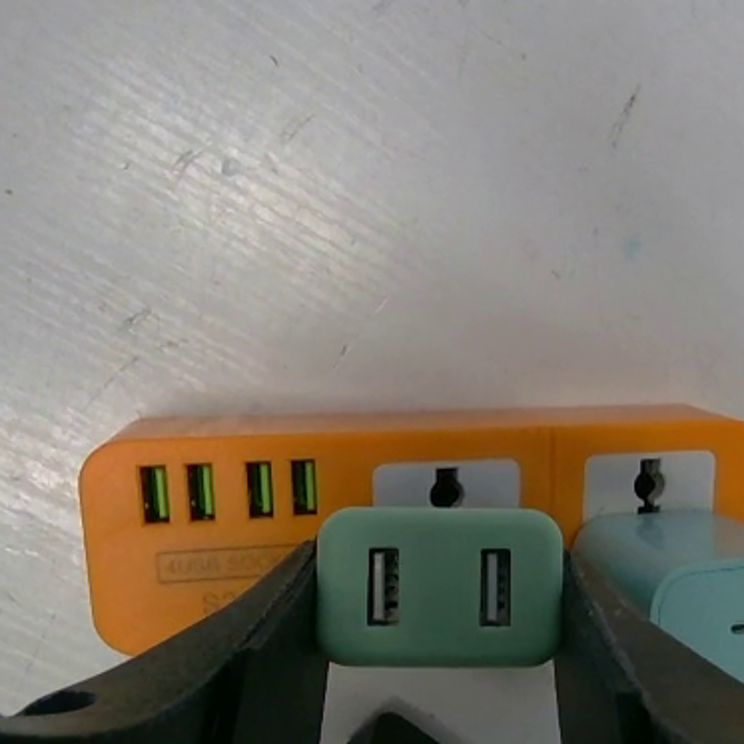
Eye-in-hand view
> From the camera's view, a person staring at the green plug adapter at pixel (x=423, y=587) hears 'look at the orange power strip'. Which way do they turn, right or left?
Left.
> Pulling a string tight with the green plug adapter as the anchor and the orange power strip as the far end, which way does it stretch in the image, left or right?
Left.
